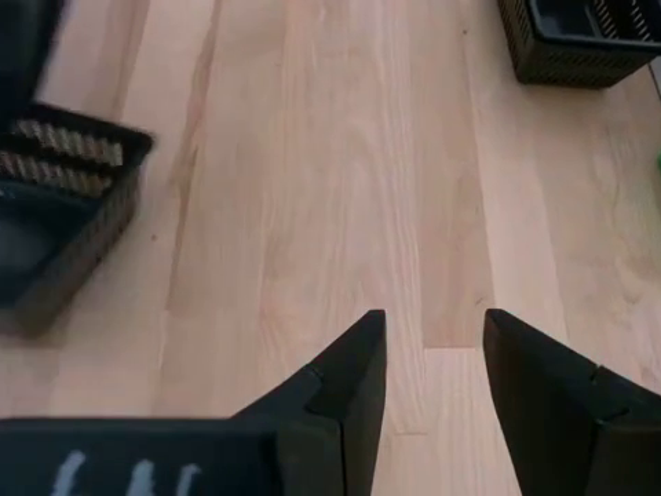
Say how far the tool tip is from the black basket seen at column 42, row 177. about 244 mm
